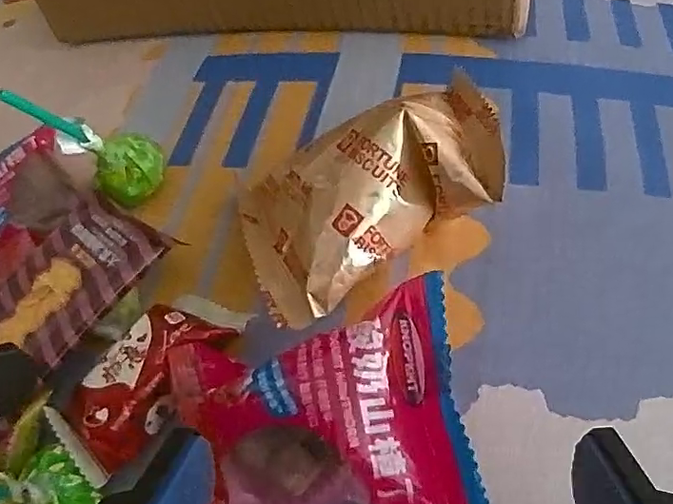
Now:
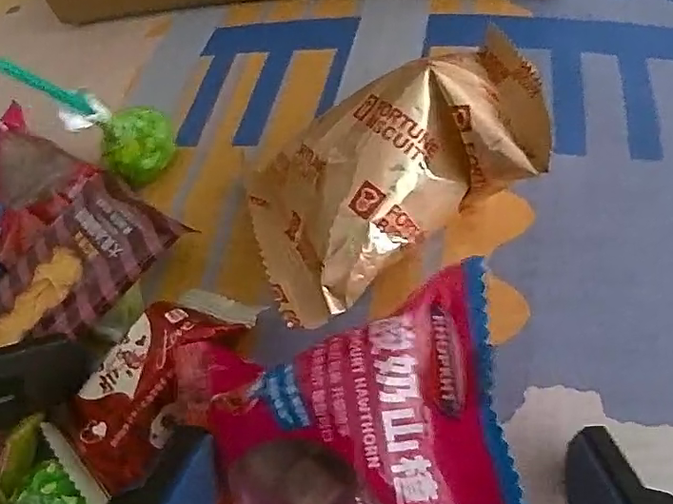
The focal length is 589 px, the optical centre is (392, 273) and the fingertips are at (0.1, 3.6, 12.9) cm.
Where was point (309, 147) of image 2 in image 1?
[297, 173]
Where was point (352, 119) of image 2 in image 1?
[336, 150]
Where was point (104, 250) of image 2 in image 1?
[101, 260]
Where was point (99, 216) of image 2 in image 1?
[94, 230]
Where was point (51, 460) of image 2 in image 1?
[56, 444]
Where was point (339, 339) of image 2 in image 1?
[320, 339]
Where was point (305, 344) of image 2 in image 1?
[290, 343]
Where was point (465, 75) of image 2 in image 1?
[433, 115]
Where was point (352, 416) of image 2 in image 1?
[334, 404]
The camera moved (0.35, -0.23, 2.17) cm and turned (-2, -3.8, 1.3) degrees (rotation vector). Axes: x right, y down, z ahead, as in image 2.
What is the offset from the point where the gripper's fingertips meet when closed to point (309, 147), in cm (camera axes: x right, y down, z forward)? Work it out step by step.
Same point in image 1: (297, 173)
Lens distortion: small
With the camera's turn undone = (297, 173) rotated by (2, 3.8, -1.3) degrees = (334, 154)
Shift in x = 334 - 309 = 25 px
Pixels from centre = 334 - 392 = -58 px
Depth = (focal length * move right - pixels from centre * move ahead) / shift = (589 * 0.35 - (-58) * 2.17) / 25 = (206.15 - (-125.86)) / 25 = 332.01 / 25 = 13.3 cm
Right of the camera = (x - centre x) * depth / focal length = (309 - 392) * 13.3 / 589 = -1.9 cm
Down from the camera = (y - centre y) * depth / focal length = (147 - 273) * 13.3 / 589 = -2.8 cm
Offset = (right, down, depth) - fingertips = (-1.9, -2.8, 13.3) - (0.1, 3.6, 12.9) = (-2.0, -6.4, 0.4) cm
Would closing now pinch that exact spot? no
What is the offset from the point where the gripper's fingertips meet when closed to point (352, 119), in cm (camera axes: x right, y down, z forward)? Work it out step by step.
Same point in image 1: (336, 150)
Lens distortion: small
With the camera's turn undone = (336, 150) rotated by (2, 3.8, -1.3) degrees = (372, 130)
Shift in x = 372 - 352 = 20 px
Pixels from centre = 372 - 392 = -20 px
Depth = (focal length * move right - pixels from centre * move ahead) / shift = (589 * 0.35 - (-20) * 2.17) / 20 = (206.15 - (-43.4)) / 20 = 249.55 / 20 = 12.5 cm
Right of the camera = (x - centre x) * depth / focal length = (352 - 392) * 12.5 / 589 = -0.8 cm
Down from the camera = (y - centre y) * depth / focal length = (119 - 273) * 12.5 / 589 = -3.3 cm
Offset = (right, down, depth) - fingertips = (-0.8, -3.3, 12.5) - (0.1, 3.6, 12.9) = (-0.9, -6.9, -0.4) cm
Would closing now pinch that exact spot? no
